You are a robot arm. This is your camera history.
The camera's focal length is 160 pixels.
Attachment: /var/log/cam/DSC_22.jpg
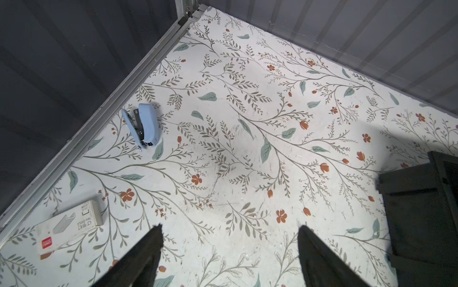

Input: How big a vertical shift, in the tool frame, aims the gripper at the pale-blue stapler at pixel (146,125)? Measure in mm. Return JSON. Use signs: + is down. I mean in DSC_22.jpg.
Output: {"down_mm": -8}
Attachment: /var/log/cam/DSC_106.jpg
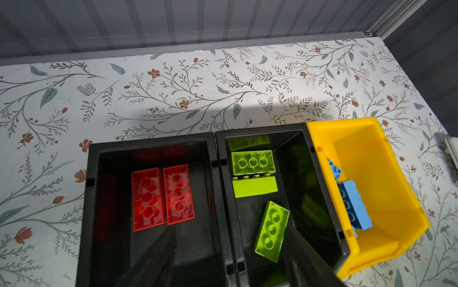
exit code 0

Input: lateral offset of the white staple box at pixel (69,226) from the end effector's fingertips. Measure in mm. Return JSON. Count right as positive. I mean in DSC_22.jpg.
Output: {"right_mm": -177}
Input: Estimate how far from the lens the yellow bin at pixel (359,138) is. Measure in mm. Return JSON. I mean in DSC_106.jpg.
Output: {"result_mm": 244}
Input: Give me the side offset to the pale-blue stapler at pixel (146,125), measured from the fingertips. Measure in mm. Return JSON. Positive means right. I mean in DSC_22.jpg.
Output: {"right_mm": -113}
